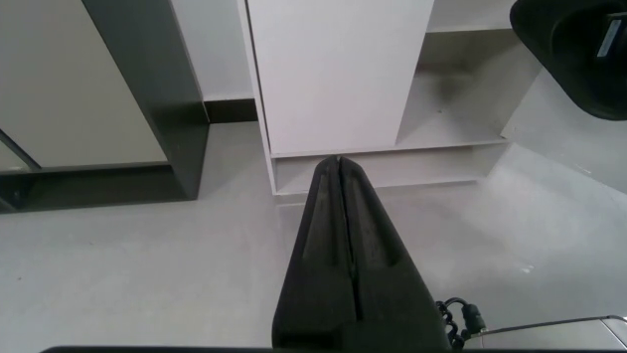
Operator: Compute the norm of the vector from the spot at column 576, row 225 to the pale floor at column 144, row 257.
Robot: 87.6 centimetres.
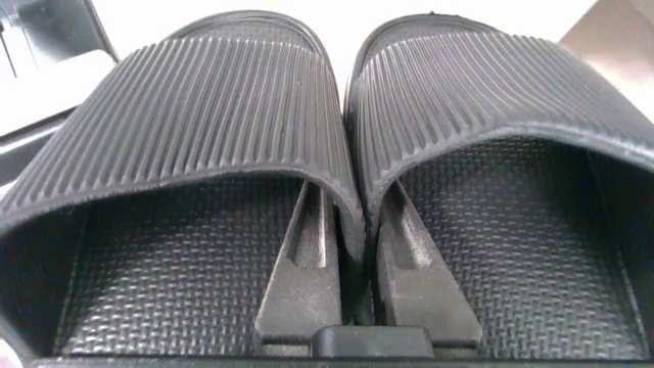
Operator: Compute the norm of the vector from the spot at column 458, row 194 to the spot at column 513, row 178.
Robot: 2.9 centimetres.
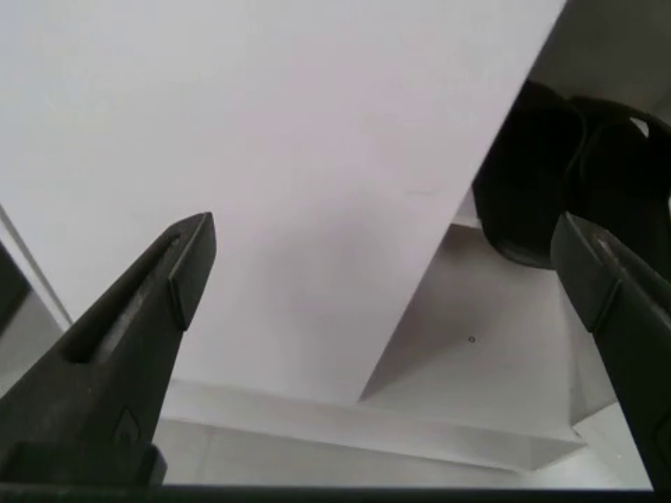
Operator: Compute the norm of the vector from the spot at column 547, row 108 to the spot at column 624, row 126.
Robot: 6.9 centimetres.
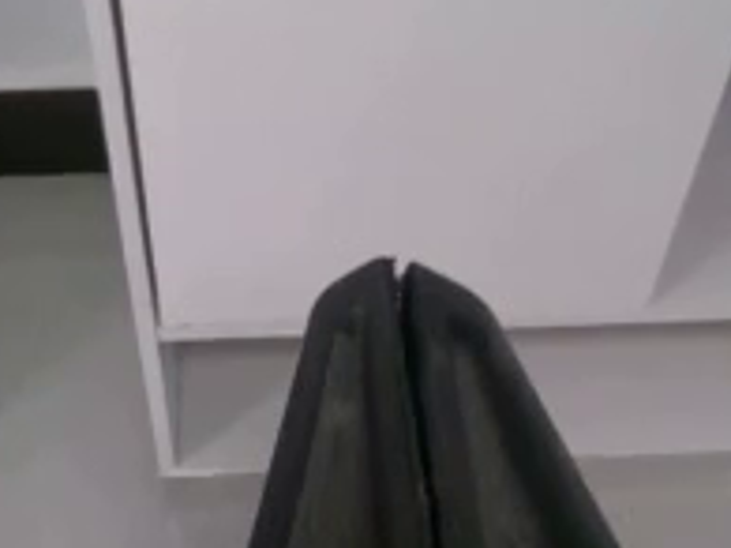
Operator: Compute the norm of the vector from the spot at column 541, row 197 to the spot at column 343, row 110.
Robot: 10.1 centimetres.
